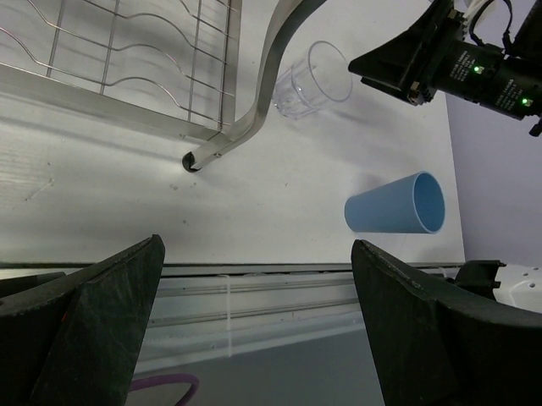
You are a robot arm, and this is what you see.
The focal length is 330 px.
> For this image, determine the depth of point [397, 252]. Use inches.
About 24.2 in.
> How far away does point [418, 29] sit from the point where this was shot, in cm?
36.1 cm or so.
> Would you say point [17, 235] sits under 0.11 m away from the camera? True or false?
False
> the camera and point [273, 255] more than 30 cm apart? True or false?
True
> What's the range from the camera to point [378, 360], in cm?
Maybe 11.3 cm.
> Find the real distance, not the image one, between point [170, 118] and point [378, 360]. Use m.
Best guess: 0.258 m.
